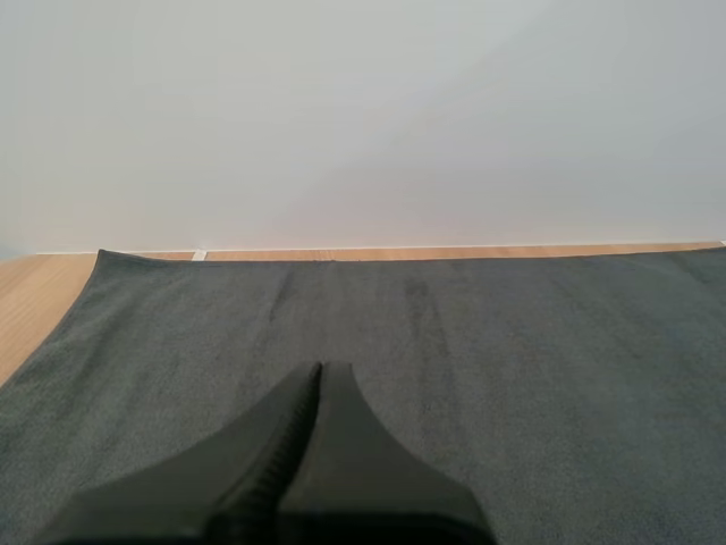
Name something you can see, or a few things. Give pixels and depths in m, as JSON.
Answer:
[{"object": "towel", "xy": [454, 353], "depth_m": 0.334}]

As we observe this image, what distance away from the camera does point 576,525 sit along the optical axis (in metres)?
0.225

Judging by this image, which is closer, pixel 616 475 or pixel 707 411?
pixel 616 475

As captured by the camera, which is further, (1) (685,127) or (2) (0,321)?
(1) (685,127)

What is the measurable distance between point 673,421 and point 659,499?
6.7cm

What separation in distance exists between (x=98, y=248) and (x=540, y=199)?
0.487 m

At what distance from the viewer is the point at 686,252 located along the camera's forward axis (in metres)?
0.494

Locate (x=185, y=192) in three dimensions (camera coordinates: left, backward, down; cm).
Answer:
(19.2, -45.5, -8.0)

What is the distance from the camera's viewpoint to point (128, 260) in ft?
1.443

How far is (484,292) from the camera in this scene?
0.421 m

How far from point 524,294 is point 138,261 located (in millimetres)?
381

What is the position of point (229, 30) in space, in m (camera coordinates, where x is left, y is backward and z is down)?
(0.123, -0.382, -0.210)

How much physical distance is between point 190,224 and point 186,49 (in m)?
0.172

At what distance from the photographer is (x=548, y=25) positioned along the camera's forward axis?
1.286ft

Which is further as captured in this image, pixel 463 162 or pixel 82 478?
pixel 463 162

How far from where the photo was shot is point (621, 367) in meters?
0.332

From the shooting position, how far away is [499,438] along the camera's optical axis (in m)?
0.268

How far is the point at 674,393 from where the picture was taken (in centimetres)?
30.8
